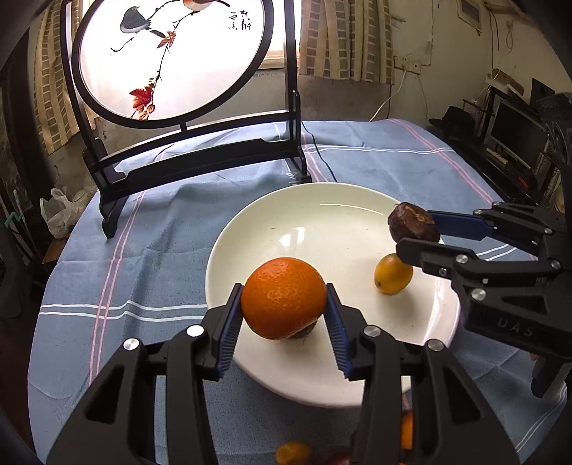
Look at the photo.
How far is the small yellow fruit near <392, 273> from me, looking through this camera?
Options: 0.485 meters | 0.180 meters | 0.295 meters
0.180 meters

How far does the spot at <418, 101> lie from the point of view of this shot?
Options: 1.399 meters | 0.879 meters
0.879 meters

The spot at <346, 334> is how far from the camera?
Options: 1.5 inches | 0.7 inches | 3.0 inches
3.0 inches

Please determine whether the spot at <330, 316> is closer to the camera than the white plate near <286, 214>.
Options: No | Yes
Yes

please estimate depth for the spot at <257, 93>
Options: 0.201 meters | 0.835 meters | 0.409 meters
0.835 meters

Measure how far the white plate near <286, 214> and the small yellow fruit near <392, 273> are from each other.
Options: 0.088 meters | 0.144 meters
0.144 meters

